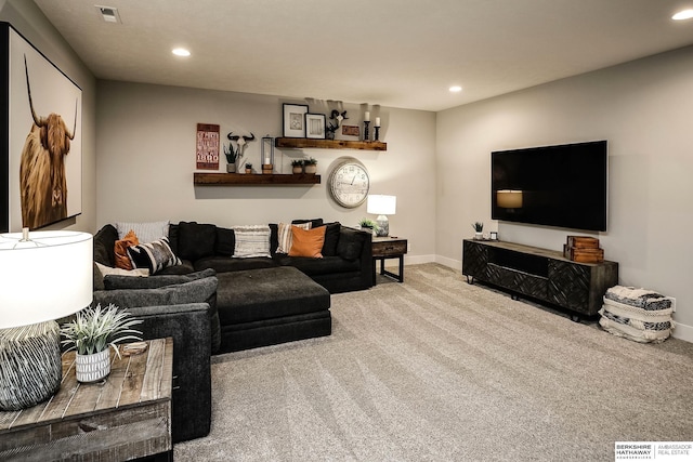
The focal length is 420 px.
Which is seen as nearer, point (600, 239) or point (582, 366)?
point (582, 366)

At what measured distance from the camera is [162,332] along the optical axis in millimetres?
2154

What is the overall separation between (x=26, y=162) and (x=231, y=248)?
109 inches

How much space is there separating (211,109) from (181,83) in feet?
1.57

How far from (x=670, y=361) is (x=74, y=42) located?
5.51m

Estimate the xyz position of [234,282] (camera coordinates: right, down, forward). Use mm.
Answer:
(-1011, 469, 3828)

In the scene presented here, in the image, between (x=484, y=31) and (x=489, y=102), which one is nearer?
(x=484, y=31)

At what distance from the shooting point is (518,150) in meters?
5.27

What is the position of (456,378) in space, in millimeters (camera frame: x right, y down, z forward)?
(767, 1027, 2959)

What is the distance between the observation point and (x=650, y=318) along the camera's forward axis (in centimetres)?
363

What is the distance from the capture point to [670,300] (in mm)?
3822

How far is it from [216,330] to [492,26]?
2.96 meters

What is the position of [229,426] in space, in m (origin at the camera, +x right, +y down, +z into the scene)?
(-0.65, 1.09, 2.36)

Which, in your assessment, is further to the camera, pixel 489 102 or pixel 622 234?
pixel 489 102

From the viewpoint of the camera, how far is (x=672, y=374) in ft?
9.93

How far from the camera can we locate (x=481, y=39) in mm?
3488

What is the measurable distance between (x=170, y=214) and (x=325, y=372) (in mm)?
3381

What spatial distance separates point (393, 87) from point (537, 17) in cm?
232

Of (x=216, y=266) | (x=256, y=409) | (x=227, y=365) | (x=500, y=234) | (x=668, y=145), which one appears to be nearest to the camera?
(x=256, y=409)

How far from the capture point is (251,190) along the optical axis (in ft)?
19.0

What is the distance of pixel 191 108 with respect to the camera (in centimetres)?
539

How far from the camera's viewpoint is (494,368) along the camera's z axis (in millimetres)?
3113

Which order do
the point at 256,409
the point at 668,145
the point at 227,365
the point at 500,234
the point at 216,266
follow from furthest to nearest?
the point at 500,234 > the point at 216,266 > the point at 668,145 > the point at 227,365 > the point at 256,409
